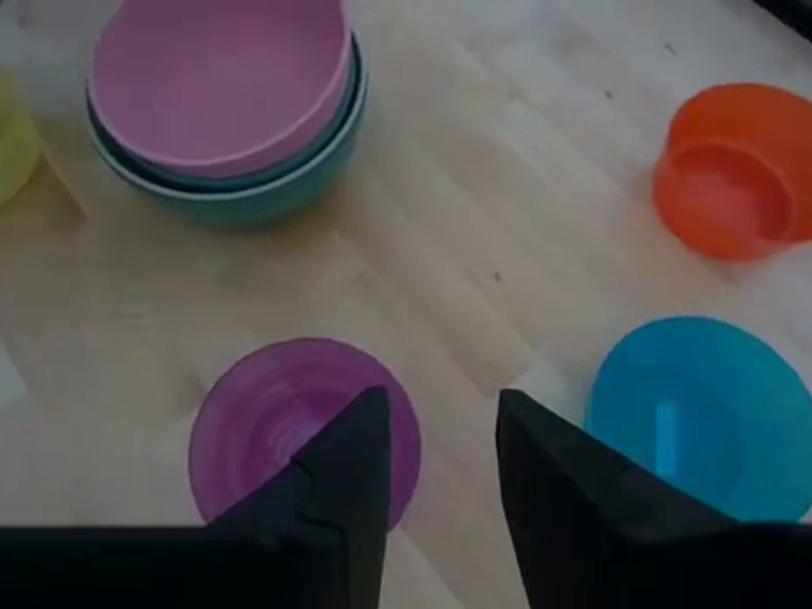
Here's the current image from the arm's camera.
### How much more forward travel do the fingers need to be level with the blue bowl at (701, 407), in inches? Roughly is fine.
Roughly 8 in ahead of the tips.

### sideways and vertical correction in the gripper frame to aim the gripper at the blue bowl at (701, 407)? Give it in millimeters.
Shift 178 mm right and 111 mm down.

